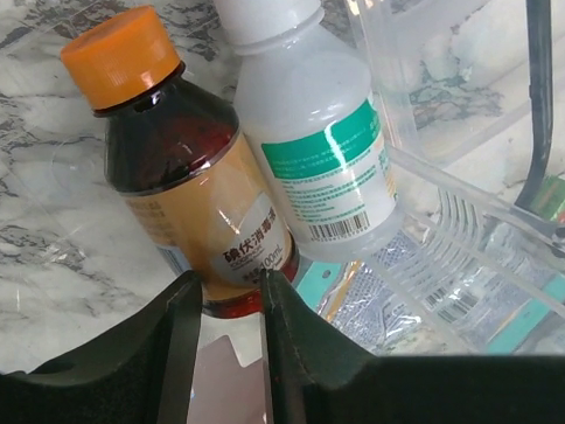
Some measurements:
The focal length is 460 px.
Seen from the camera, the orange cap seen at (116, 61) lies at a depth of 115 mm.
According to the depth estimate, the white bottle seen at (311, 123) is 134 mm from the camera.
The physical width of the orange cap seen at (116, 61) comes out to 27 mm.
